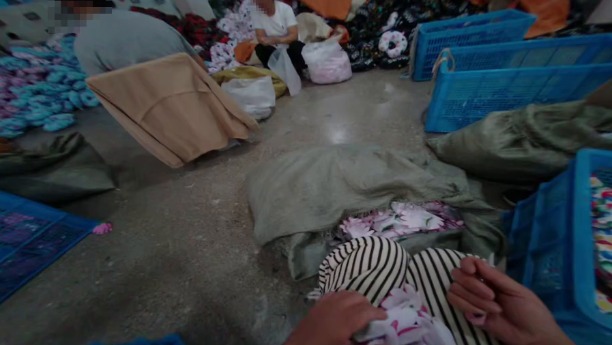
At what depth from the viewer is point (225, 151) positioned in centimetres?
152.3

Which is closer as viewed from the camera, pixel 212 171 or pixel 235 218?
pixel 235 218

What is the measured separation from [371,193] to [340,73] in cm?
183.0

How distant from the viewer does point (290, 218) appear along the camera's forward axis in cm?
63.3

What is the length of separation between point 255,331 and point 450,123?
1.501 metres

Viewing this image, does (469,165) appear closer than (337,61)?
Yes

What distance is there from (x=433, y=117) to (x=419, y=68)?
947 mm

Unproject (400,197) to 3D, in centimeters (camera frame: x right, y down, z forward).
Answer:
(32.1, 11.2, 68.4)

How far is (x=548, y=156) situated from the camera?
1.942 feet

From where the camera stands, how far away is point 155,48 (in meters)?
0.977

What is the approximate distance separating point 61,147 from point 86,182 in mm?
313

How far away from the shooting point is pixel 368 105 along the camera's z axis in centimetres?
164.6

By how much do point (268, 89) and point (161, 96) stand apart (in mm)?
798

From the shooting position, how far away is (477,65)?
46.85 inches

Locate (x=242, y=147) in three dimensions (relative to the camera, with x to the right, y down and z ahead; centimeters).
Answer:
(-42.5, -21.4, 148.0)

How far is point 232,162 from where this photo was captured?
134.1 centimetres

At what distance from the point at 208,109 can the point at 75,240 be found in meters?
1.085

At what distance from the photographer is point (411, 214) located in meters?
0.633

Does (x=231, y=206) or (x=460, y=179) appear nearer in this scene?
(x=460, y=179)

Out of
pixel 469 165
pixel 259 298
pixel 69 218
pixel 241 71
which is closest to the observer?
pixel 259 298

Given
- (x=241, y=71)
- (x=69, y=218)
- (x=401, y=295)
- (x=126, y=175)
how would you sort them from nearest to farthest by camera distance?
(x=401, y=295), (x=69, y=218), (x=126, y=175), (x=241, y=71)

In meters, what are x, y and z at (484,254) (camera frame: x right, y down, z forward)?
(0.430, 0.261, 0.452)

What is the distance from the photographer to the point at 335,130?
1415 mm
